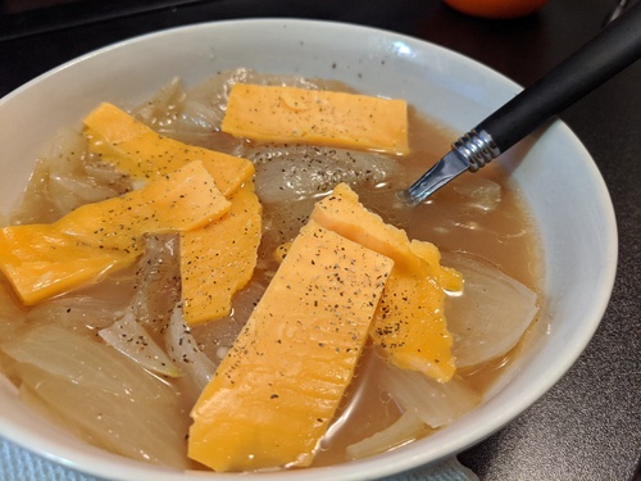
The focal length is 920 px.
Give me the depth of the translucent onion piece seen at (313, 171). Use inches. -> 10.7in
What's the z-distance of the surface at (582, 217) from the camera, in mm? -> 245mm
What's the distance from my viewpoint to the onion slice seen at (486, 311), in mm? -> 235mm
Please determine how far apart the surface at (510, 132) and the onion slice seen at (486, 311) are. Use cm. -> 5.6cm
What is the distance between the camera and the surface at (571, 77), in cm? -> 25.2cm
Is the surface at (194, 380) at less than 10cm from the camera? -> no
